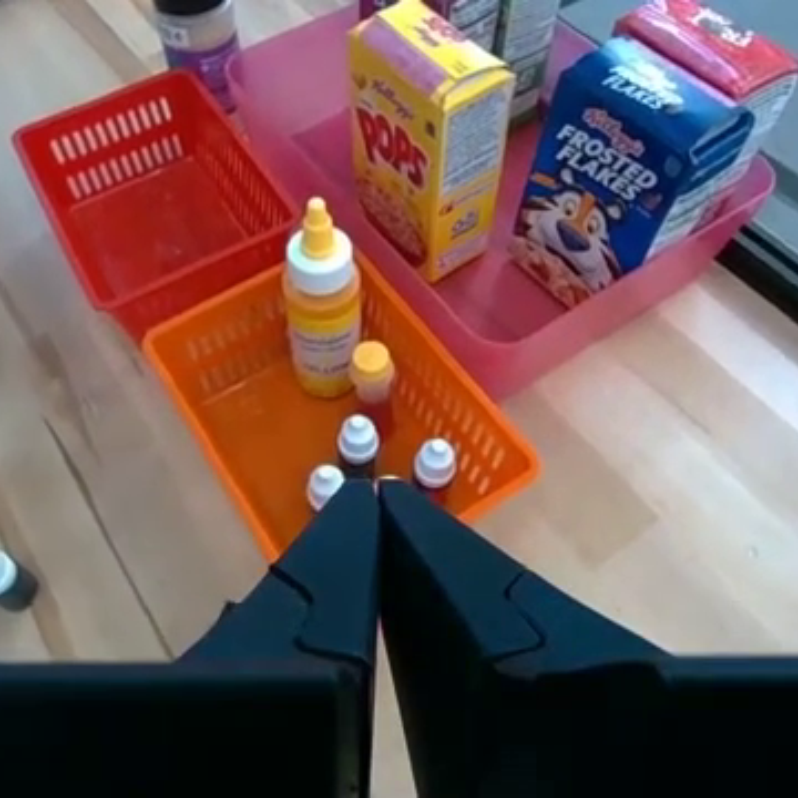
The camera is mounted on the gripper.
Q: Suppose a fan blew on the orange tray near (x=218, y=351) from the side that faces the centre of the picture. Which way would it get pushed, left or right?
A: left
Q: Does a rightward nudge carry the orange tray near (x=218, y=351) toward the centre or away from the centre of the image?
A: toward the centre
